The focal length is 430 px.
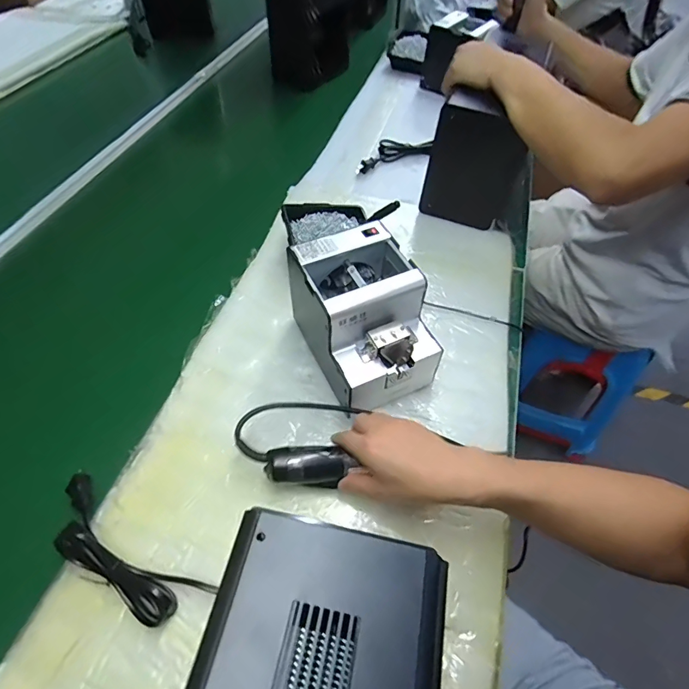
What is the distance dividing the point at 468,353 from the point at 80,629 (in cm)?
53.6

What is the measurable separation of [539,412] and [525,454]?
0.582 ft

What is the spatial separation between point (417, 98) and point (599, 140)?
728 millimetres

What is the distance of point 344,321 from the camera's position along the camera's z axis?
479mm

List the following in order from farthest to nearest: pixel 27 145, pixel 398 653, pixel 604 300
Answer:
pixel 27 145
pixel 604 300
pixel 398 653

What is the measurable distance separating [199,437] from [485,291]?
18.94 inches

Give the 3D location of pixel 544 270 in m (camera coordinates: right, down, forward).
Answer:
(0.450, -0.167, 0.971)

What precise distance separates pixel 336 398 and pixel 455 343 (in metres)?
0.197

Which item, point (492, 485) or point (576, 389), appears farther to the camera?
point (576, 389)

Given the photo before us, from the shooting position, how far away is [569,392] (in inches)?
46.07

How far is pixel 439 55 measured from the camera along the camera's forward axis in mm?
1119

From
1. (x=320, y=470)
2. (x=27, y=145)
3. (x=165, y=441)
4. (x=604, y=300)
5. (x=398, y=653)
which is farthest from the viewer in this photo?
(x=27, y=145)

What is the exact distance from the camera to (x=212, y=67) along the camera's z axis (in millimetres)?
1208

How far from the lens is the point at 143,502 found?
0.473 m

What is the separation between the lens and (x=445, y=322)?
63.5 centimetres

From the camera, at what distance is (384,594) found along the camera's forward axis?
257 millimetres

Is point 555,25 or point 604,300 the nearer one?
point 604,300

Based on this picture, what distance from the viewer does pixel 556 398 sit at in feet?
3.934

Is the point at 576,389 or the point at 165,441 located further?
the point at 576,389

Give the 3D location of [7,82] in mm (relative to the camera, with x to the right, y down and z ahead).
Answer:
(-889, -692, 1142)

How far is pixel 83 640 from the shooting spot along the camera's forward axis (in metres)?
0.397

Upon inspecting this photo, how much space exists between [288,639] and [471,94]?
75.1 cm

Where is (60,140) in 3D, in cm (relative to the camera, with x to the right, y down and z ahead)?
(-76.8, -55.1, 117.0)
